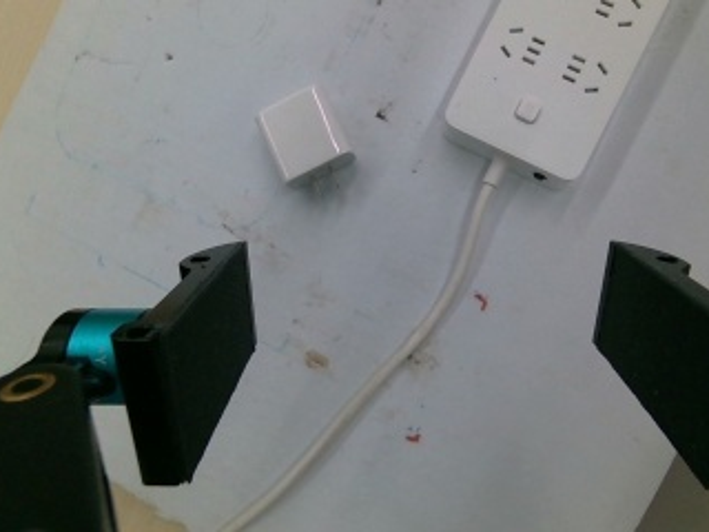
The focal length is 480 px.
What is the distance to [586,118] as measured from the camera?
0.872ft

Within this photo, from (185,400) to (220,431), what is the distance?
26.9cm

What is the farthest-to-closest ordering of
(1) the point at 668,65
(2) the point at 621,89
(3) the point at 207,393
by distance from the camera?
(1) the point at 668,65 > (2) the point at 621,89 > (3) the point at 207,393

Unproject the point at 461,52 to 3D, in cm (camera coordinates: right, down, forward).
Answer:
(7.0, -13.8, 30.7)

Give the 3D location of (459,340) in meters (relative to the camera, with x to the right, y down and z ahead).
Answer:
(0.067, 0.047, 0.300)

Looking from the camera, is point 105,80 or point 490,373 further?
point 105,80

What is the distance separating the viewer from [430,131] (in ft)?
1.01

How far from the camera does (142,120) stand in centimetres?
34.1

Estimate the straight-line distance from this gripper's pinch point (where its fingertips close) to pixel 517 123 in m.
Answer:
0.20

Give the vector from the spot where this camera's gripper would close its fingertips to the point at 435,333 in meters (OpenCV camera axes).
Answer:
(0.035, 0.035, 0.191)

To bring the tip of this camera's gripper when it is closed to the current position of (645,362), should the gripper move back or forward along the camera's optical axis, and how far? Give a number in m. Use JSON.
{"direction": "back", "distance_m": 0.022}

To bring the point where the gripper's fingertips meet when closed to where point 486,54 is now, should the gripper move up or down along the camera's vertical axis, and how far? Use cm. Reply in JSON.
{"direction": "up", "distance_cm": 13.1}

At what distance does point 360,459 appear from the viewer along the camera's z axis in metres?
0.31

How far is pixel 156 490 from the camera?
32.9 cm

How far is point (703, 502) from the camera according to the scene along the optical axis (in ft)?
0.90

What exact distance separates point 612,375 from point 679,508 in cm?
8.8

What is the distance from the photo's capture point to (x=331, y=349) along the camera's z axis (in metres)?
0.31

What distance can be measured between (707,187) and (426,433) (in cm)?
23.1

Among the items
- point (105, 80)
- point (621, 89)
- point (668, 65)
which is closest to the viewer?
point (621, 89)

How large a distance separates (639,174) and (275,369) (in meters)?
0.26

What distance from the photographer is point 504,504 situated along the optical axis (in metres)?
0.29

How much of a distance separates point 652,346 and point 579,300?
21.8 cm

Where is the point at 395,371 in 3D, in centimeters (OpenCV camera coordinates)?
(2.7, 6.7, 30.6)

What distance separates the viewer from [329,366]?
313mm

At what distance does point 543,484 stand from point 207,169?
0.977 ft

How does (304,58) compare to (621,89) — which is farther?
(304,58)

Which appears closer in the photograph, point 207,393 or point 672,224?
point 207,393
